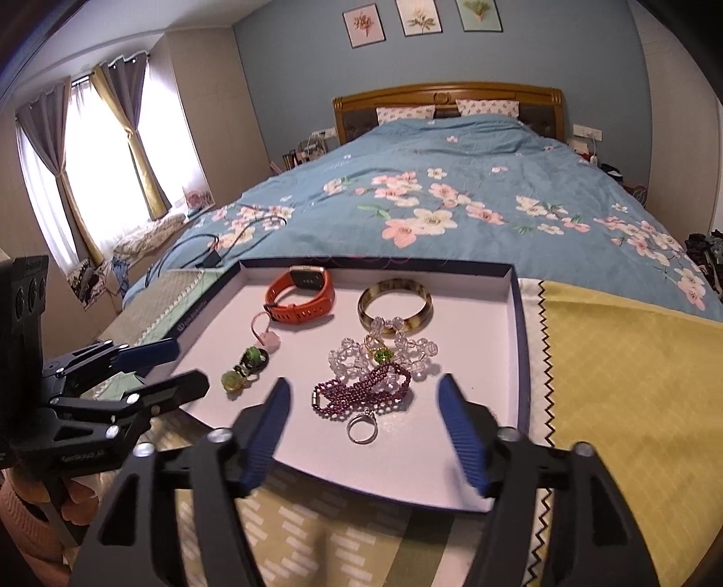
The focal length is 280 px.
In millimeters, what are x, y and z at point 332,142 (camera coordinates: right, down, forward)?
(-273, -1542, 2170)

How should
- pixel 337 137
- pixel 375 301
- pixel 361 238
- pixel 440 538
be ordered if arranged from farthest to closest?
pixel 337 137 → pixel 361 238 → pixel 375 301 → pixel 440 538

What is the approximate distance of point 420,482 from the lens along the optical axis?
12.8 cm

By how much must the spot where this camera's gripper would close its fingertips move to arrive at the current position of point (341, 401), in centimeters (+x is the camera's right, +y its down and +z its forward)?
(-1.5, 2.1, 4.6)

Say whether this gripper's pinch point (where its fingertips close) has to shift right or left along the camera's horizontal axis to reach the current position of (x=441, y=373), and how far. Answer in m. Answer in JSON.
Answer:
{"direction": "right", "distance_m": 0.051}

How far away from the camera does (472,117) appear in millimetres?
1354

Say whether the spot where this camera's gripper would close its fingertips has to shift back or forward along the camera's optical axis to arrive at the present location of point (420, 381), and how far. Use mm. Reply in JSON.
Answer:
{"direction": "forward", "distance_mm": 49}

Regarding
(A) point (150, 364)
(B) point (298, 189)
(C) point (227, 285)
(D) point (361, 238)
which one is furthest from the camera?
(B) point (298, 189)

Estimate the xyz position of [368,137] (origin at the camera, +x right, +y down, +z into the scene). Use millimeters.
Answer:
(34, -1169, 1586)

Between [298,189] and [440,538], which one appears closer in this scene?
[440,538]

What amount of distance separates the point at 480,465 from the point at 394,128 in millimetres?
1975

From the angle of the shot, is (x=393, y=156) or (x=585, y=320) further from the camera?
(x=393, y=156)

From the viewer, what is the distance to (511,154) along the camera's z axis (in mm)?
1053

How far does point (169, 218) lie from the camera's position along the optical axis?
1759 mm

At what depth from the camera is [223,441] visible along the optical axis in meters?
0.068

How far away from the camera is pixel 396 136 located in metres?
1.500

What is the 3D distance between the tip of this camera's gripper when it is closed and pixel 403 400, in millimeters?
51

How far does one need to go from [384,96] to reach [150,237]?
2105 millimetres

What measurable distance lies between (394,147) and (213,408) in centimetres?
126.4

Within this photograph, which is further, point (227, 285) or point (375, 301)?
point (227, 285)

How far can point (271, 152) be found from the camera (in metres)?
2.452

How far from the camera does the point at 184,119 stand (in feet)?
5.053

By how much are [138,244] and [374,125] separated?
2034mm

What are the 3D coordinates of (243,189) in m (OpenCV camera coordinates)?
(-1.162, -1.201, 2.330)

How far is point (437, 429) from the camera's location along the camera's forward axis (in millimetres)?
150

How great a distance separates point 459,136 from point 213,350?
66.41 inches

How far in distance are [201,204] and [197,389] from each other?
2589mm
